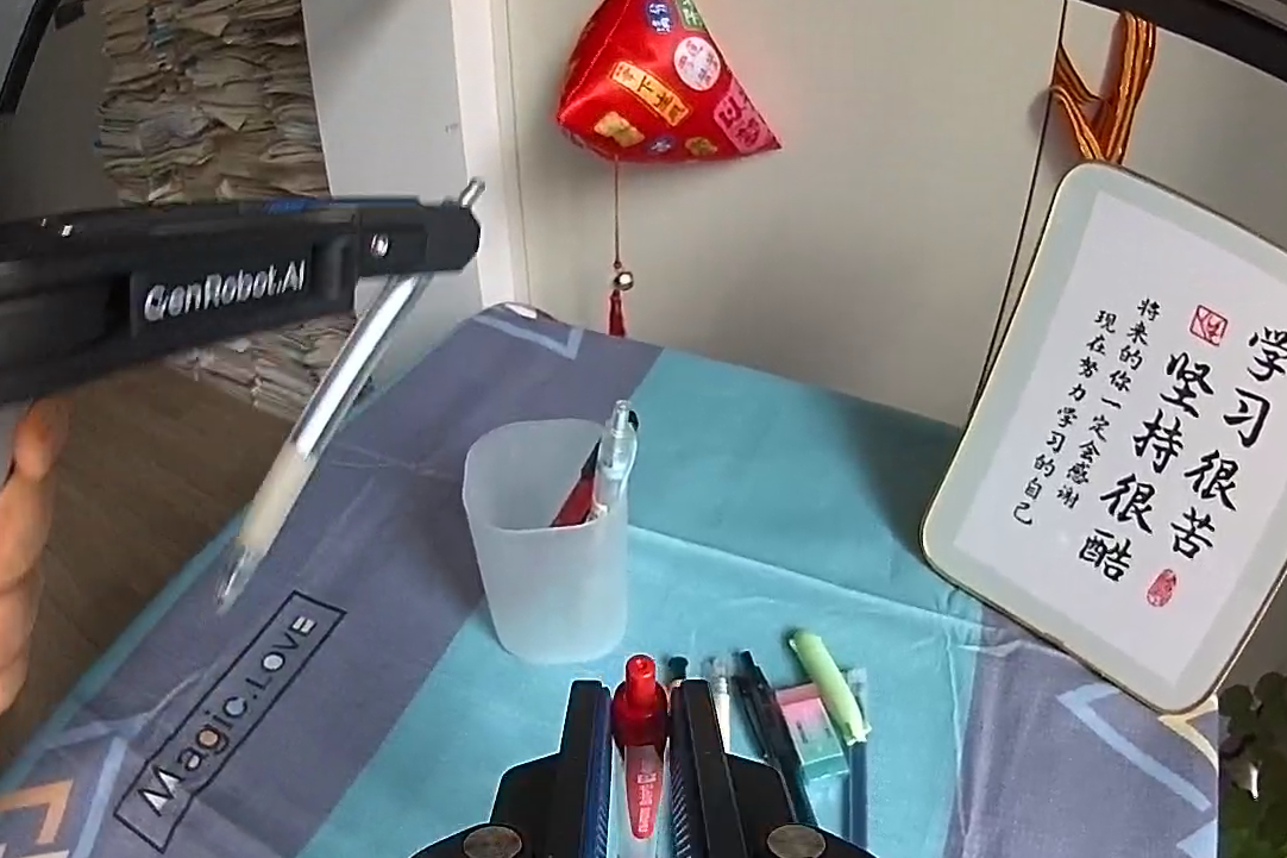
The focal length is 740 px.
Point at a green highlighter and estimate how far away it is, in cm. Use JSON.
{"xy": [805, 643], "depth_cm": 34.6}
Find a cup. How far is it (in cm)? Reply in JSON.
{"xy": [554, 583], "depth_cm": 30.7}
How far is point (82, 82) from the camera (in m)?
1.414
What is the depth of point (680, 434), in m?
0.478
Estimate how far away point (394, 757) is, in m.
0.310
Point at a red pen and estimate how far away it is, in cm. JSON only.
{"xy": [640, 707], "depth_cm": 12.0}
